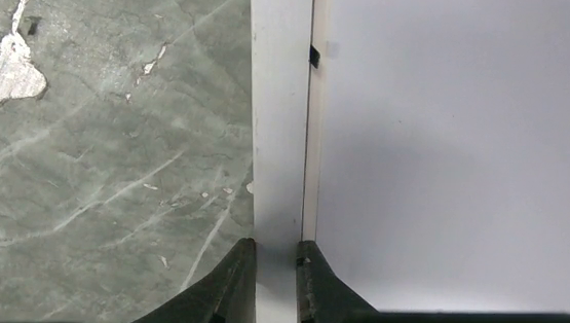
Please give distance of pixel <553, 198> from pixel <160, 312>. Answer in millimetres. Digits only.
=> 147
For this image, determine the depth of pixel <560, 54>. Answer in millimetres. Digits only.
=> 141
Quick one: depth of pixel <289, 303> in millimetres? Digits only.
=> 164
Pixel <558, 267>: more than 370 mm from the lens or not? Reply YES or NO.
=> NO.
Say the depth of pixel <160, 312>. Answer in millimetres. Digits only.
=> 84
distance from camera to pixel <131, 198> in millimetres? Digits only.
=> 152
what depth is pixel <553, 198> at
Answer in millimetres. Digits only.
=> 162
